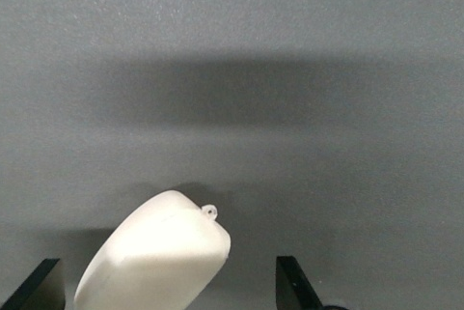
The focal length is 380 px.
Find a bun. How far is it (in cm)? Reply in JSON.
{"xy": [158, 267], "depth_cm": 14.2}
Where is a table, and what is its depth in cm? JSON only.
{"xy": [192, 21], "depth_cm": 15.1}
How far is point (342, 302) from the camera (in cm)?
19.0
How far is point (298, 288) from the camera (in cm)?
12.3
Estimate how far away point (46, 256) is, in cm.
18.2
